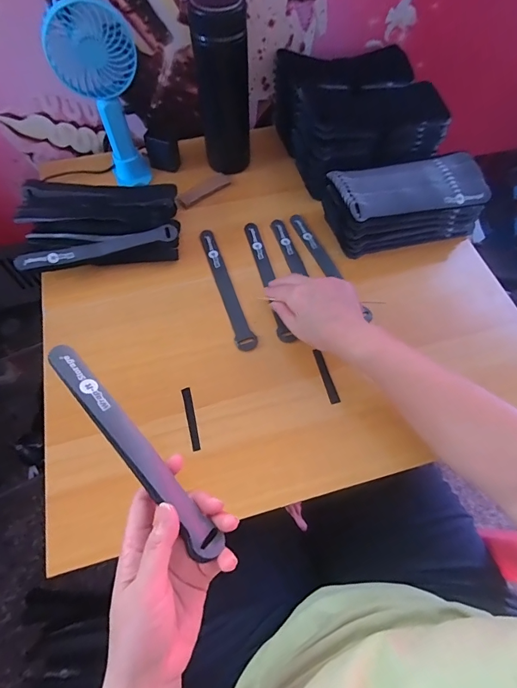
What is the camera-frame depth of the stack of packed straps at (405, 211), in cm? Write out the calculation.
Edge pixels: (325, 218), (490, 192)
True span parallel to the image plane ≈ 22.4 cm
Span in pixels = √((490 − 325)² + (218 − 192)²) = 167 px
Focal length ≈ 380 px
Distance = focal length × true span ÷ span in pixels = 380 × 22.4 ÷ 167 = 51.0 cm
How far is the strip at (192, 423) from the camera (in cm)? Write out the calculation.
Edge pixels: (185, 387), (197, 451)
True span parallel to the image plane ≈ 7.0 cm
Span in pixels = √((197 − 185)² + (451 − 387)²) = 65 px
Distance = focal length × true span ÷ span in pixels = 380 × 7.0 ÷ 65 = 40.9 cm
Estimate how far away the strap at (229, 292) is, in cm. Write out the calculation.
Edge pixels: (200, 232), (250, 351)
True span parallel to the image plane ≈ 16.8 cm
Span in pixels = √((250 − 200)² + (351 − 232)²) = 129 px
Distance = focal length × true span ÷ span in pixels = 380 × 16.8 ÷ 129 = 49.5 cm
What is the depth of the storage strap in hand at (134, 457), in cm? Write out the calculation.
Edge pixels: (50, 349), (217, 558)
True span parallel to the image plane ≈ 20.3 cm
Span in pixels = √((217 − 50)² + (558 − 349)²) = 268 px
Distance = focal length × true span ÷ span in pixels = 380 × 20.3 ÷ 268 = 28.8 cm
